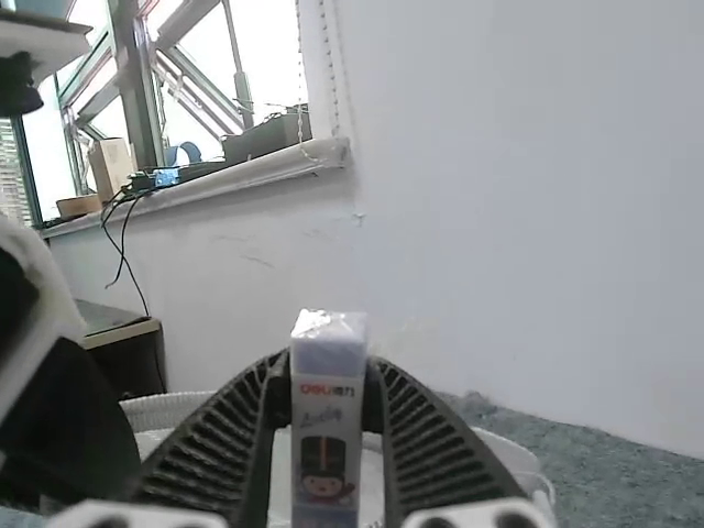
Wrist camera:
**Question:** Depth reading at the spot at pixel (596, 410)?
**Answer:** About 37.0 centimeters.

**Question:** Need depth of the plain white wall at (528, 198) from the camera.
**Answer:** Depth: 38.2 centimeters.

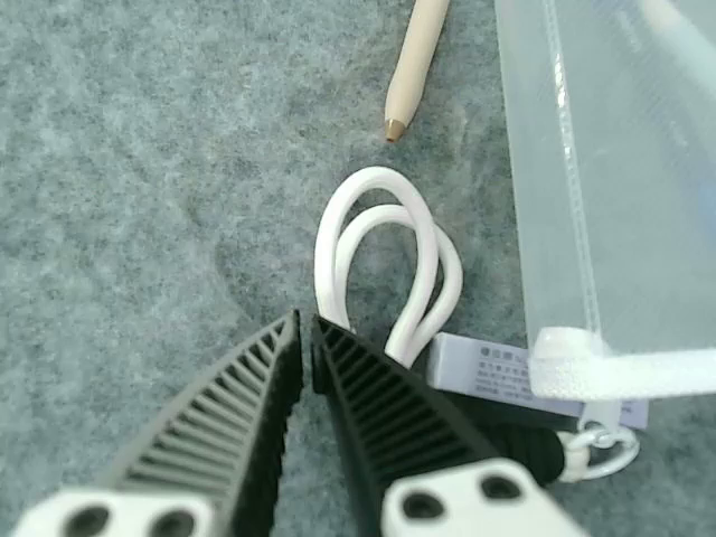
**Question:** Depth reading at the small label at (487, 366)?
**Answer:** About 13.8 centimeters.

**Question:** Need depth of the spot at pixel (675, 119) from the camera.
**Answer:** Depth: 15.3 centimeters.

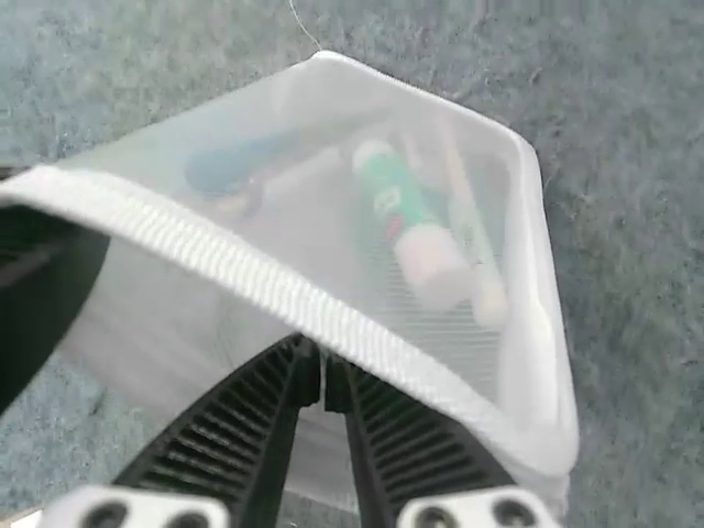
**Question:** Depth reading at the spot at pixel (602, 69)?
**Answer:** About 25.2 centimeters.

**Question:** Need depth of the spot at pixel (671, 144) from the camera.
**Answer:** Depth: 24.2 centimeters.

